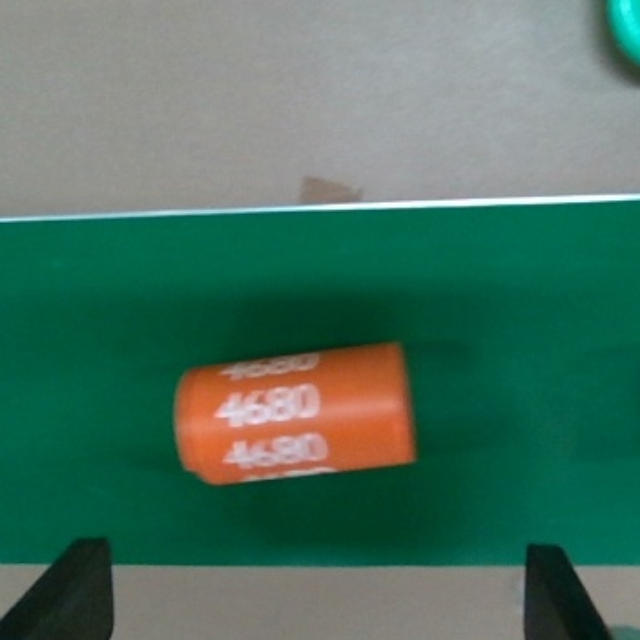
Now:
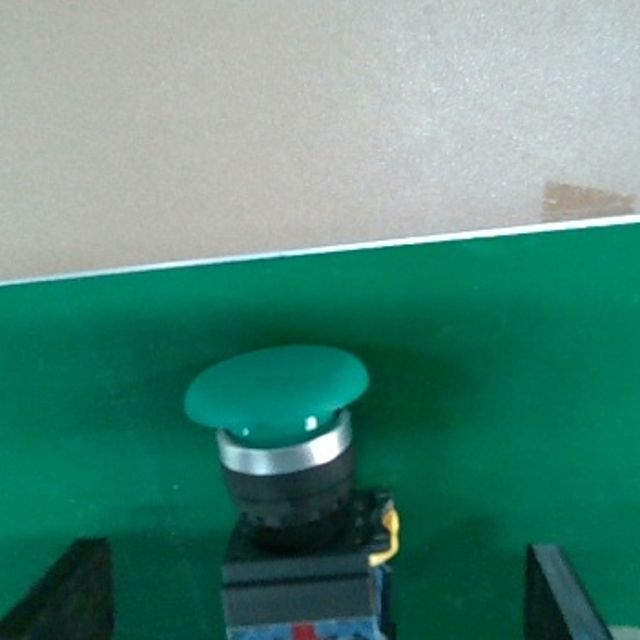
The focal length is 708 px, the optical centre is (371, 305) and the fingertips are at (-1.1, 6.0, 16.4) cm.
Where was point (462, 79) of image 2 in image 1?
[246, 100]
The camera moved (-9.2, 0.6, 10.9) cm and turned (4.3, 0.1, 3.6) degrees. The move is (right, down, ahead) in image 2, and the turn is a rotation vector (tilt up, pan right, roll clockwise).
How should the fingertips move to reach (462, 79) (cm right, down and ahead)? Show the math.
In image 1: (246, 100)
Lens distortion: small
With the camera's turn undone = (246, 100) rotated by (-4.3, -0.1, -3.6) degrees = (236, 164)
Shift in x = 236 − 462 = -226 px
Pixels from centre = 236 − 371 = -135 px
Depth = (focal length × move right − pixels from centre × move ahead) / shift = (708 × (-9.2) − (-135) × 10.9) / (-226) = (-6513.6 − (-1471.5)) / (-226) = -5042.1 / (-226) = 22.3 cm
Right of the camera = (x − centre x) × depth / focal length = (462 − 371) × 22.3 / 708 = 2.9 cm
Down from the camera = (y − centre y) × depth / focal length = (79 − 305) × 22.3 / 708 = -7.1 cm
From the fingertips = (right, down, depth) − fingertips = (2.9, -7.1, 22.3) − (-1.1, 6.0, 16.4) = (4.0, -13.1, 5.9) cm
Is that point where the fingertips would close? no
